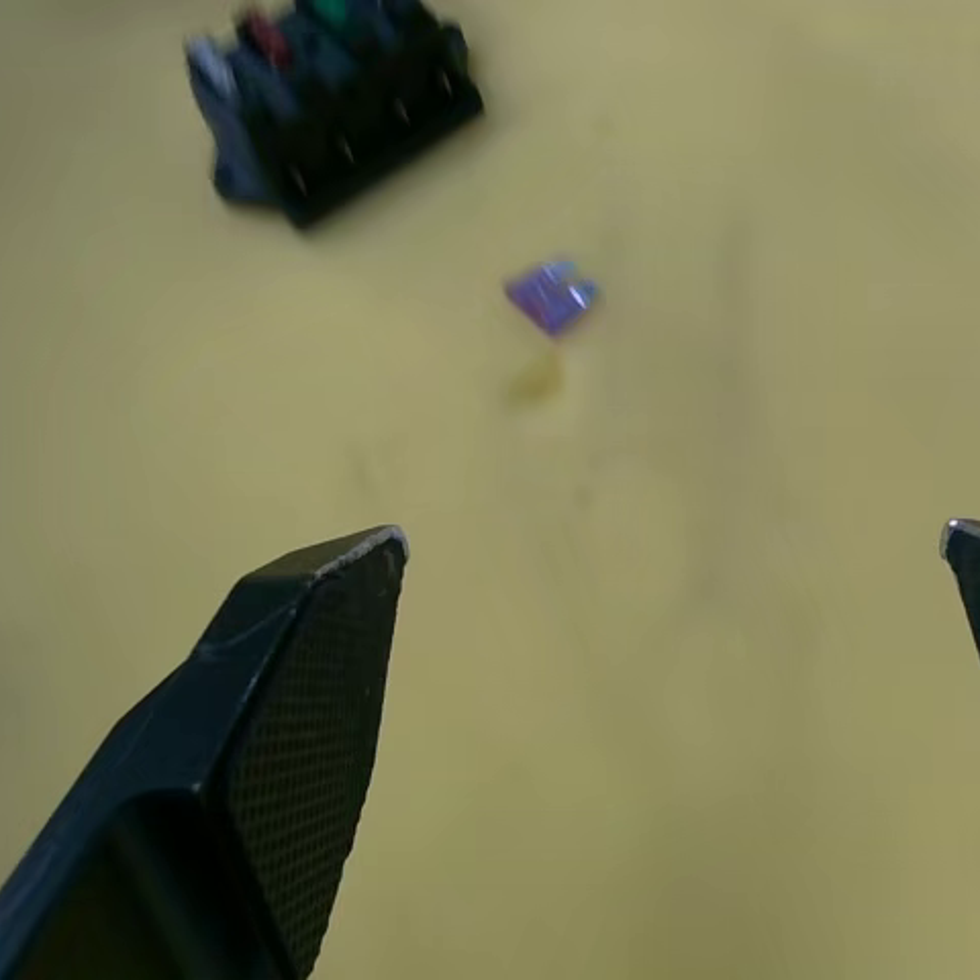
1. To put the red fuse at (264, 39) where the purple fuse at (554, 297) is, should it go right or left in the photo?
right
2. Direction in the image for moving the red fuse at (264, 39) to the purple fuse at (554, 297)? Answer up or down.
down
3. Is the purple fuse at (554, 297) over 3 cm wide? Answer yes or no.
no
